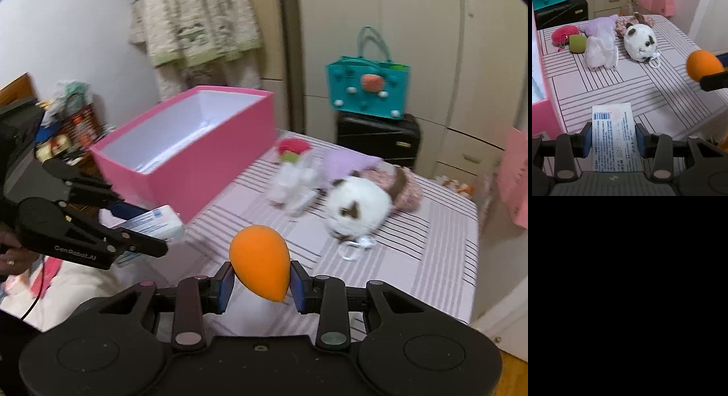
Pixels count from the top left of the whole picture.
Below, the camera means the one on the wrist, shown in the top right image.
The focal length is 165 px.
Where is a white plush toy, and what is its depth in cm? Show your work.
Location: (640, 46)
Endpoints: (639, 62), (640, 23)
Apparent size = √((640 - 639)² + (62 - 23)²) = 39 px
True size ≈ 8.0 cm
Distance = focal length × true size / apparent size = 165 × 8.0 / 39 = 33.8 cm
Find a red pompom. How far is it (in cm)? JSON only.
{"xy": [563, 34], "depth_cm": 33.8}
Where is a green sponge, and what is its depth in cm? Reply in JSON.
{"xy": [578, 43], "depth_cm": 33.5}
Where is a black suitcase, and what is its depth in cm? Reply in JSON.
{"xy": [562, 10], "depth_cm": 82.3}
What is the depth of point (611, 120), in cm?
14.9
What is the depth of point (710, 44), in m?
1.037
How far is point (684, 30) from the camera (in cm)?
90.5
